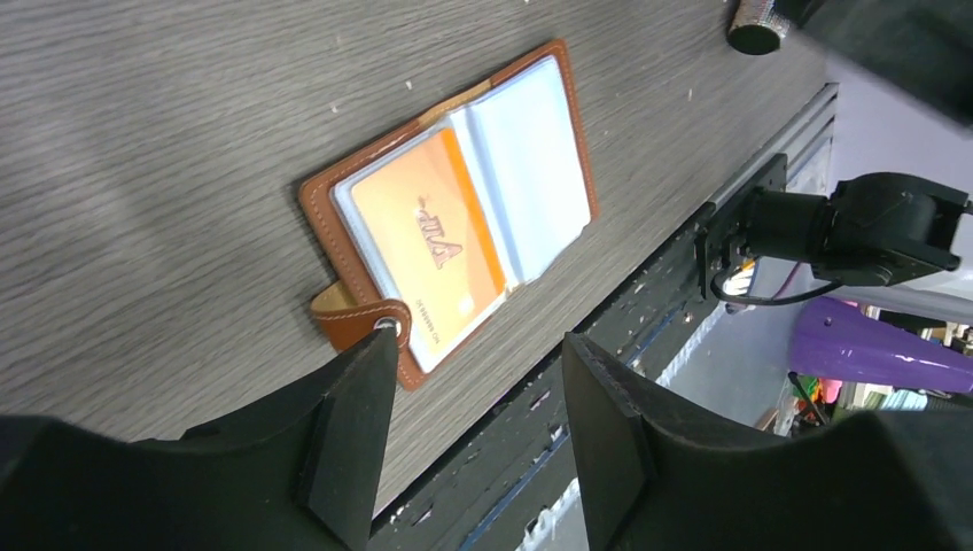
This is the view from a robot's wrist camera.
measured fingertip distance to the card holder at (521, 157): 11.7 centimetres
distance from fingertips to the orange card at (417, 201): 7.4 centimetres
